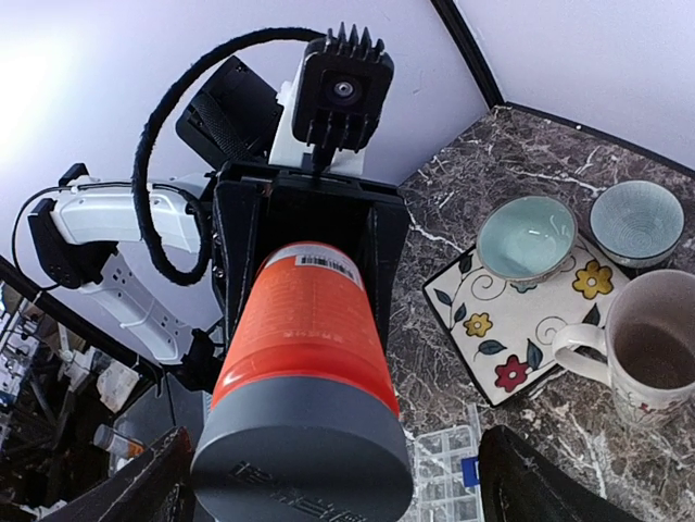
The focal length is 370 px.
If x runs from the photo's left edge rightward, is the floral tile @ (501, 325)'s x minus the mug @ (645, 342)'s x positive?
1) no
2) yes
Answer: 1)
To close the gap between the mug @ (645, 342) and the floral tile @ (501, 325) by moving only the floral tile @ (501, 325), which way should the arm slide it in the image, left or right?
1) right
2) left
Answer: 1)
Is it true that the mug @ (645, 342) is closer to the camera than the floral tile @ (501, 325)?
1) no
2) yes
Answer: 2)
